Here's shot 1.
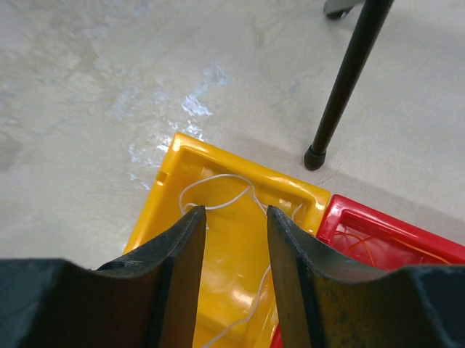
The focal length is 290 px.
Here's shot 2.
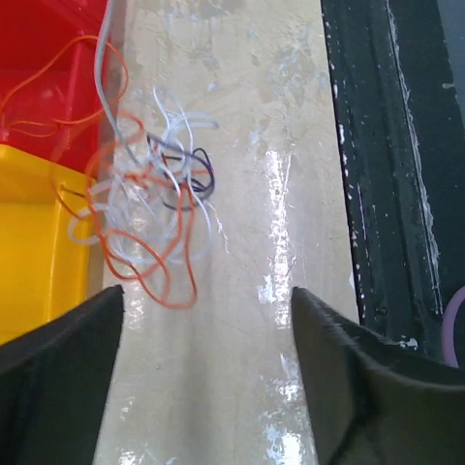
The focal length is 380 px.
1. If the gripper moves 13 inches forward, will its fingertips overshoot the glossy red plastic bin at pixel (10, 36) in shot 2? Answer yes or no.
Yes.
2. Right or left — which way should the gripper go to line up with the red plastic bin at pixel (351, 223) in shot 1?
Right.
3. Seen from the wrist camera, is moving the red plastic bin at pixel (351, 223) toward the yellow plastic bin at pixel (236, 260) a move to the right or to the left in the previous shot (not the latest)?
Left.
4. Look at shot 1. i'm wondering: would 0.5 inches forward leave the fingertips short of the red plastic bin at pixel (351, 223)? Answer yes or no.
Yes.
